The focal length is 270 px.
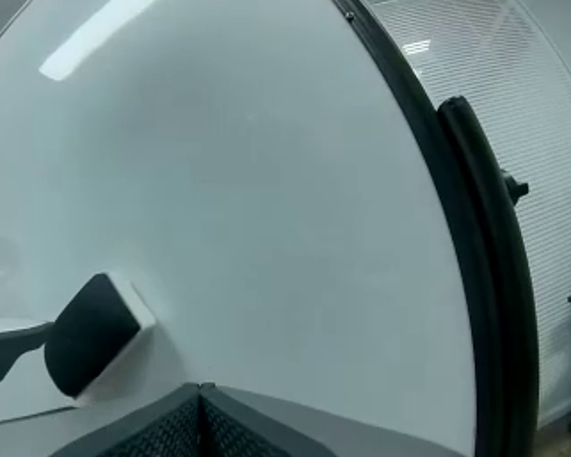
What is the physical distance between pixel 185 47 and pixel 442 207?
0.222 meters

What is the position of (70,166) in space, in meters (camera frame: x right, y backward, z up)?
(-0.200, -0.200, 0.065)

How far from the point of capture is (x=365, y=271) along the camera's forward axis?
157 millimetres

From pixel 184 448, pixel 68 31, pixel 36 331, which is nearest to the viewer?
pixel 184 448

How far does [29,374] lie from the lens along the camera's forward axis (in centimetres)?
18.0

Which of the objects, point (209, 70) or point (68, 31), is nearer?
point (209, 70)

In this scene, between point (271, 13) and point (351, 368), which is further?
point (271, 13)

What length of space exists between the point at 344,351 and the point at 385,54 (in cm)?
18.9

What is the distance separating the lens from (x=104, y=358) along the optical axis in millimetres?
135

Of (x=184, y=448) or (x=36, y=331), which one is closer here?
(x=184, y=448)

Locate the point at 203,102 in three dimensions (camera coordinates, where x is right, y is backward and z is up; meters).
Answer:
(-0.056, -0.185, 0.095)

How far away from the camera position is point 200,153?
0.180 metres

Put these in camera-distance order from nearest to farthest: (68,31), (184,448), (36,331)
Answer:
(184,448)
(36,331)
(68,31)

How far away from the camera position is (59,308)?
182 millimetres

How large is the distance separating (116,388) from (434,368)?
0.229m

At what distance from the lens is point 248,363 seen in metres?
0.158

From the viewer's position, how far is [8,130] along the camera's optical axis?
233mm

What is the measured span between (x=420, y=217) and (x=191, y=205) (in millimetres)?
143

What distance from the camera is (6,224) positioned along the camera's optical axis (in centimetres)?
21.0

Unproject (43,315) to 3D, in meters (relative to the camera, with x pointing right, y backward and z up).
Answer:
(-0.233, -0.185, -0.087)

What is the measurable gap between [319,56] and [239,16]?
0.263 feet

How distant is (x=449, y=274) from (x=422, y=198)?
45mm

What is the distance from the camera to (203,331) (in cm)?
16.4
